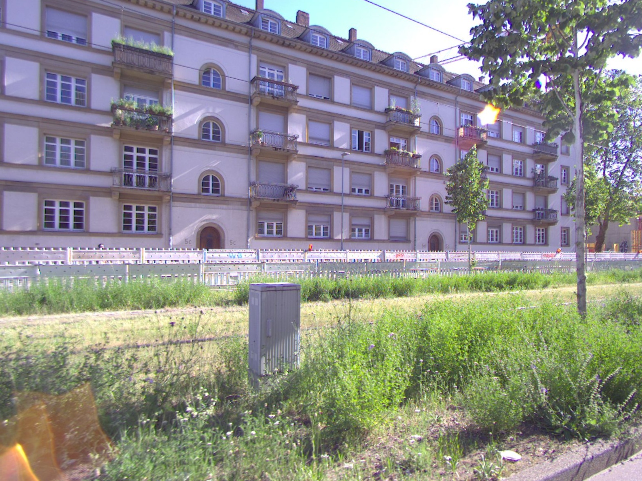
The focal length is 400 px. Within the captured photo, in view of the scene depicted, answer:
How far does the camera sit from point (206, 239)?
24.6m

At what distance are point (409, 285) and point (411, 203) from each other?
60.6ft

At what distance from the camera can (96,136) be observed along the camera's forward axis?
21.5 m

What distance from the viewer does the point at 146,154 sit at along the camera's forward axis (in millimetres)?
22907

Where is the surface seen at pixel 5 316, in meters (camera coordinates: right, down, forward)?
(-6.59, 1.53, 8.36)

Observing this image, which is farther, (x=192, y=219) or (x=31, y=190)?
(x=192, y=219)

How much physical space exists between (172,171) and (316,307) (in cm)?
1744

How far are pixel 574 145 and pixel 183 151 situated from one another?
72.5ft

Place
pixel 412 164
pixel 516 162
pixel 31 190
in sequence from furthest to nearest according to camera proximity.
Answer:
pixel 516 162
pixel 412 164
pixel 31 190

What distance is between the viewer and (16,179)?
64.5ft

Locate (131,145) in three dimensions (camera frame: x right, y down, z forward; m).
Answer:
(-10.61, -5.11, 22.53)

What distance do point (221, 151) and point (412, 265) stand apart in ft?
45.6

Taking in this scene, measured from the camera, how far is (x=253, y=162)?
25.8m

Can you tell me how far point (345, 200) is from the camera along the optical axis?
29368 millimetres

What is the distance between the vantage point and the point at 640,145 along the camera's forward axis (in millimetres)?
43973

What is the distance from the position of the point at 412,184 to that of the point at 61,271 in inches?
1039

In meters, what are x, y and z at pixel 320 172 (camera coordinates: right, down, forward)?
(0.00, -4.62, 28.61)

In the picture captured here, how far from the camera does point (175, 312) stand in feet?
30.2

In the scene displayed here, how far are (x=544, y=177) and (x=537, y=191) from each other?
6.48ft

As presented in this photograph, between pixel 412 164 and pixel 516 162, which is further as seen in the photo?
pixel 516 162

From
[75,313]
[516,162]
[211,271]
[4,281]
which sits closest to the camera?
[75,313]

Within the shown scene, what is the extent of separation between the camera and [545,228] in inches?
1640
